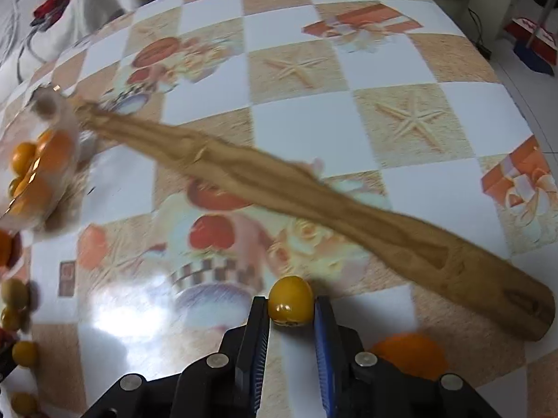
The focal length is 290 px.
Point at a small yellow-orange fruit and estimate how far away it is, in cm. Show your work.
Location: (289, 301)
Endpoints: (291, 275), (291, 326)
Size in pixels = 326 − 275 = 51 px
Actual size ≈ 2.1 cm
Depth = focal length × actual size ÷ size in pixels = 290 × 2.1 ÷ 51 = 11.9 cm
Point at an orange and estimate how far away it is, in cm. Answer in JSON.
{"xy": [411, 356], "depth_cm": 9.6}
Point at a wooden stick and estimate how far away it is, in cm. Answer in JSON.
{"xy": [320, 200], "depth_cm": 13.8}
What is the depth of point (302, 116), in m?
0.165
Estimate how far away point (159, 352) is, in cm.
13.3
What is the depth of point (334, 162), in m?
0.153
